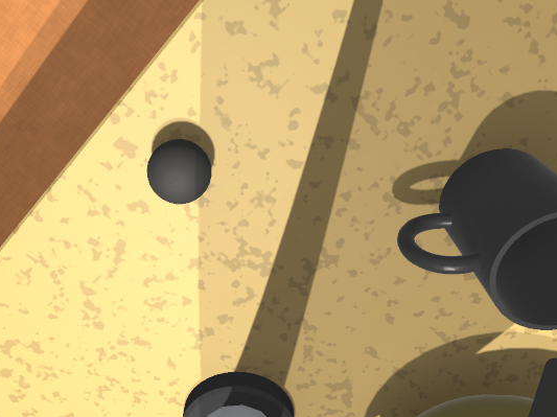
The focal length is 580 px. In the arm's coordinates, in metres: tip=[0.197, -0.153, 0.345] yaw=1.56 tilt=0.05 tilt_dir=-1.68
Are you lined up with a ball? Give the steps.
Ball: at (179, 171)
Where the gripper would land: (252, 60)
Gap right in the picture ≈ -0.041 m
Gap up in the picture ≈ -0.057 m
Picture right, in the arm's axes = (cos(yaw), sin(yaw)) = (cos(1.56), sin(1.56)) = (0.011, 1.000)
Picture up, in the arm's axes = (-sin(yaw), cos(yaw)) = (-1.000, 0.011)
Move = gap right · picture right + gap up · picture up = -0.041 · (0.011, 1.000) + (-0.057) · (-1.000, 0.011) = (0.057, -0.042) m
Goal = tip + move = (0.197, -0.153) + (0.057, -0.042) = (0.254, -0.195) m
Length of the move = √(0.057² + (-0.042)²) = 0.071 m
Lined up (within 0.02 m)? 0.071 ≥ 0.02, so no
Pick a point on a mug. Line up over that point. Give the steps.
Mug: at (488, 227)
Where the gripper would land: (252, 60)
Gap right in the picture ≈ 0.128 m
Gap up in the picture ≈ -0.072 m
Picture right, in the arm's axes = (cos(yaw), sin(yaw)) = (cos(1.56), sin(1.56)) = (0.011, 1.000)
Picture up, in the arm's axes = (-sin(yaw), cos(yaw)) = (-1.000, 0.011)
Move = gap right · picture right + gap up · picture up = 0.128 · (0.011, 1.000) + (-0.072) · (-1.000, 0.011) = (0.073, 0.127) m
Goal = tip + move = (0.197, -0.153) + (0.073, 0.127) = (0.270, -0.026) m
Length of the move = √(0.073² + 0.127²) = 0.146 m
Lined up before the move (within 0.02 m)? 0.146 ≥ 0.02, so no
